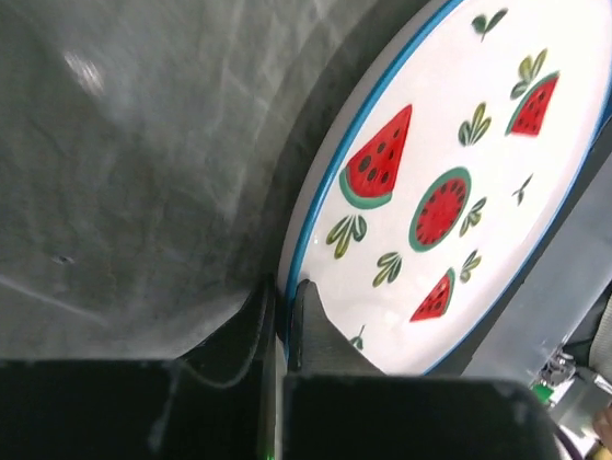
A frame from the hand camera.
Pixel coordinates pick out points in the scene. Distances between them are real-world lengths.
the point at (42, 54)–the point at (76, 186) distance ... 1.1 inches.
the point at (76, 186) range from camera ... 3.8 inches.
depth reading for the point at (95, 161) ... 3.8 inches.
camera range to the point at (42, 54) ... 3.2 inches.
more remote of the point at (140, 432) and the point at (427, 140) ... The point at (427, 140).
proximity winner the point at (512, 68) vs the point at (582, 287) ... The point at (512, 68).
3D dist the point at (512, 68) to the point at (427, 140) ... 1.9 inches.
